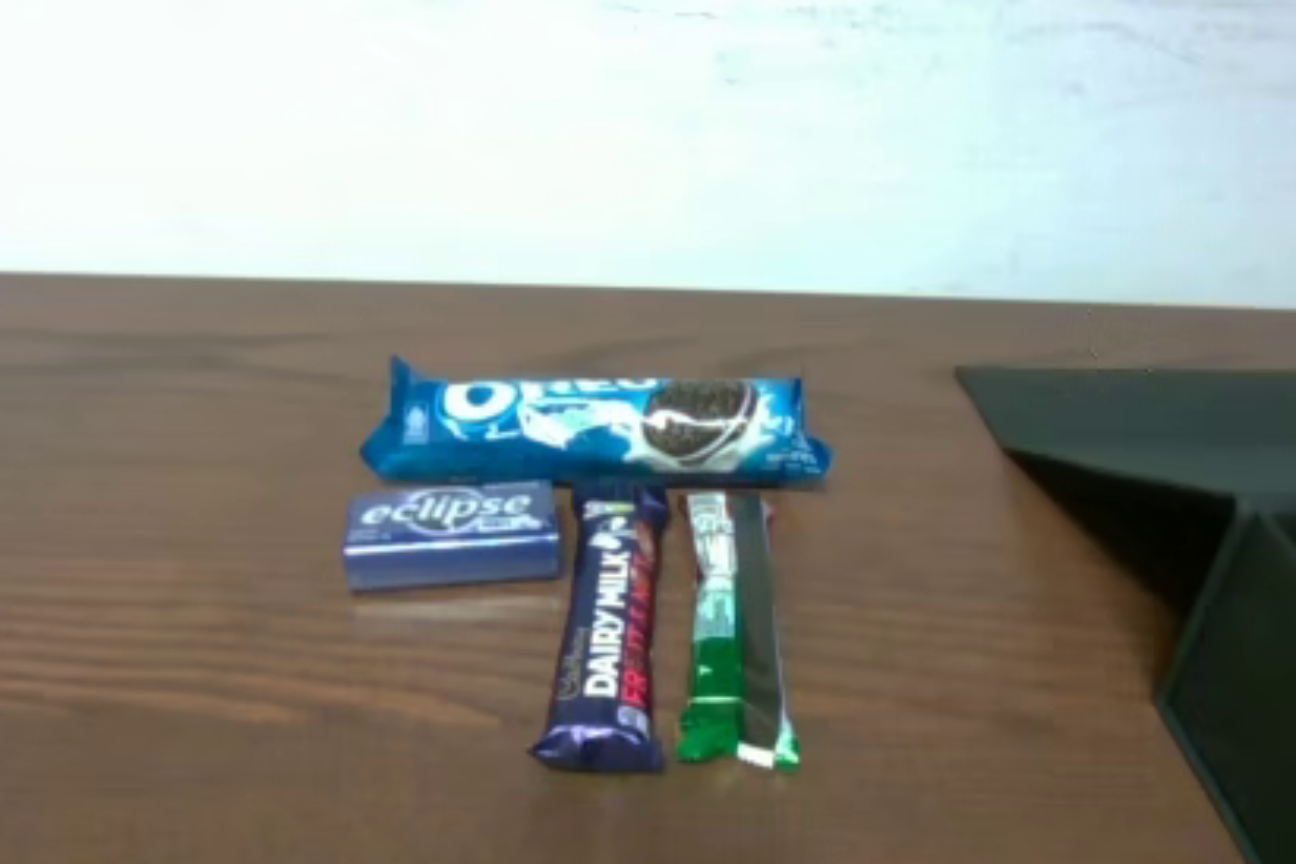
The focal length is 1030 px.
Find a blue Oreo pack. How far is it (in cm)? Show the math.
Pixel: (701, 430)
Opposite edges: (384, 420), (819, 440)
Size in pixels = sqrt((819 - 384)**2 + (440 - 420)**2) = 435 px
Actual size ~ 17.7 cm
Depth = focal length * actual size / size in pixels = 1030 * 17.7 / 435 = 41.9 cm
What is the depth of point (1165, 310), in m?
0.614
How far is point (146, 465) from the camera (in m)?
0.447
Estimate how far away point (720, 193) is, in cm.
60.4
